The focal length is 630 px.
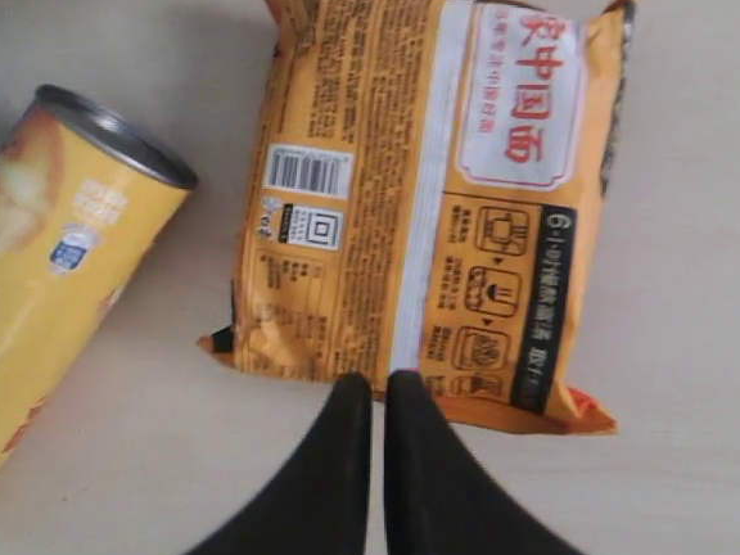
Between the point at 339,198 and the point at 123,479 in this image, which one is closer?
the point at 339,198

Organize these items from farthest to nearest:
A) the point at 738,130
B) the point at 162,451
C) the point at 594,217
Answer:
the point at 162,451, the point at 738,130, the point at 594,217

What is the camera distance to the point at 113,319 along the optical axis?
0.30 metres

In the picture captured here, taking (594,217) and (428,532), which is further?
(594,217)

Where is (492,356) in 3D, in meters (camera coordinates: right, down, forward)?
(0.041, 0.026, 0.213)

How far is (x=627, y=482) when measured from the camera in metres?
0.24

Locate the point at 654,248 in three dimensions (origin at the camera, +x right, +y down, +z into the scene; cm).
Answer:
(10.7, -1.1, 23.8)

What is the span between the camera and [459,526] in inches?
2.78

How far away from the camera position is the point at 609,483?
0.800 feet

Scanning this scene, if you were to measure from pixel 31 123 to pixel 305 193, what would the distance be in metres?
0.10

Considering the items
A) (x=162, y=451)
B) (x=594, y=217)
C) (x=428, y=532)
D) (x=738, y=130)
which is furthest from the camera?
(x=162, y=451)

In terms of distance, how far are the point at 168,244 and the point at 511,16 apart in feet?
0.57

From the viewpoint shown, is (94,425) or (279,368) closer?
(279,368)

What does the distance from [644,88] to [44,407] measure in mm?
297

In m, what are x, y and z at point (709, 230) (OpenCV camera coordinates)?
(0.126, -0.017, 0.233)

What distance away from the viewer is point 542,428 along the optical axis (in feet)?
0.70

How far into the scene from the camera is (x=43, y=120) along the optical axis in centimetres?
23.4

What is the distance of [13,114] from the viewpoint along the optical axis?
0.31 m

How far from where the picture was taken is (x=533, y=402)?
0.21m

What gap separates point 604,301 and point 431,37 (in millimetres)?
118

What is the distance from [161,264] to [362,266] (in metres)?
0.11

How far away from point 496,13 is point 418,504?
0.600 ft

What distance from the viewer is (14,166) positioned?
233 millimetres
